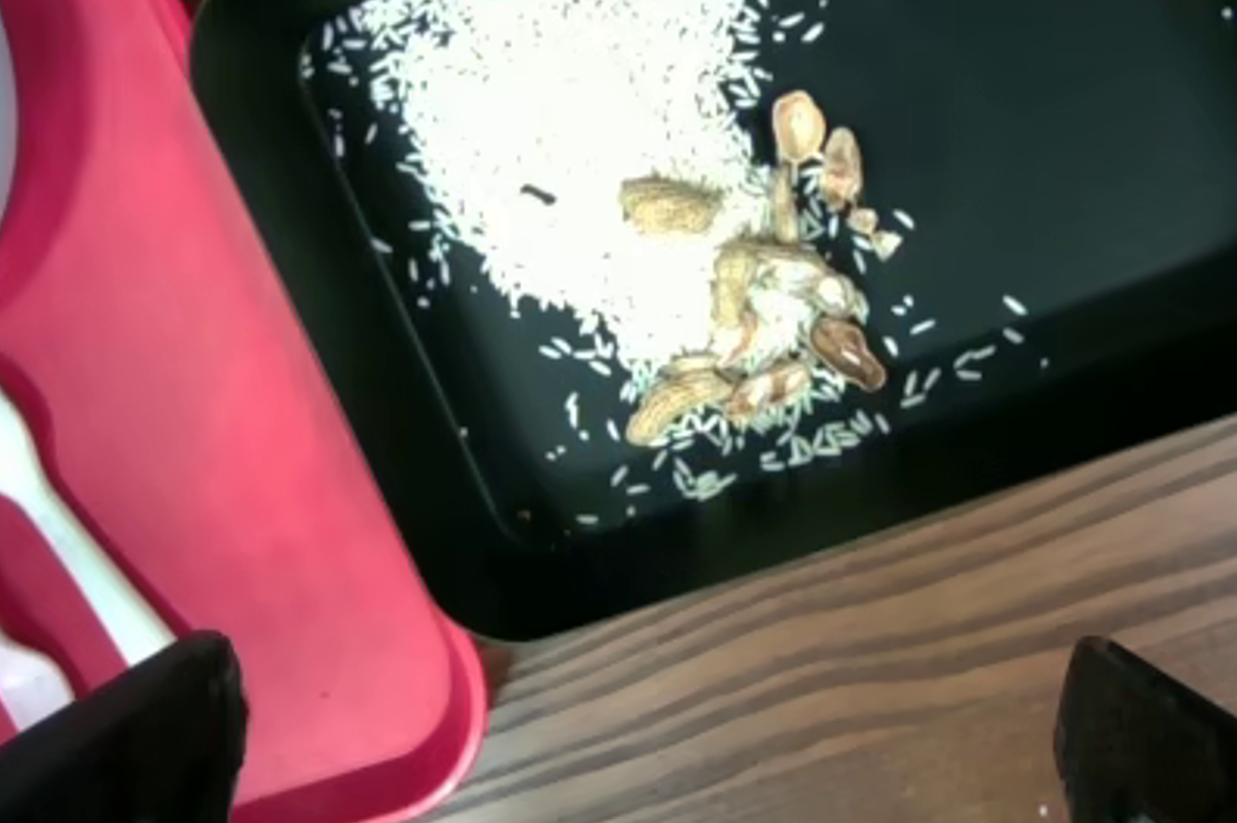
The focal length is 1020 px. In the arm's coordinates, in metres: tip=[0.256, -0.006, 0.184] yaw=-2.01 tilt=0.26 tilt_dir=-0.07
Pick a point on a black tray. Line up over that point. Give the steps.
Black tray: at (1188, 169)
Spot straight below the gripper: (716, 316)
Error right in the picture ~ 0.120 m
Error up in the picture ~ 0.040 m
Picture right, in the arm's axes = (cos(yaw), sin(yaw)) = (cos(-2.01), sin(-2.01)) = (-0.425, -0.905)
Picture up, in the arm's axes = (-sin(yaw), cos(yaw)) = (0.905, -0.425)
Move = error right * picture right + error up * picture up = 0.120 * (-0.425, -0.905) + 0.040 * (0.905, -0.425) = (-0.015, -0.126) m
Goal = tip + move = (0.256, -0.006) + (-0.015, -0.126) = (0.241, -0.132) m
Distance to move = sqrt((-0.015)**2 + (-0.126)**2) = 0.127 m
Already lined up (within 0.02 m)? 0.127 >= 0.02, so no
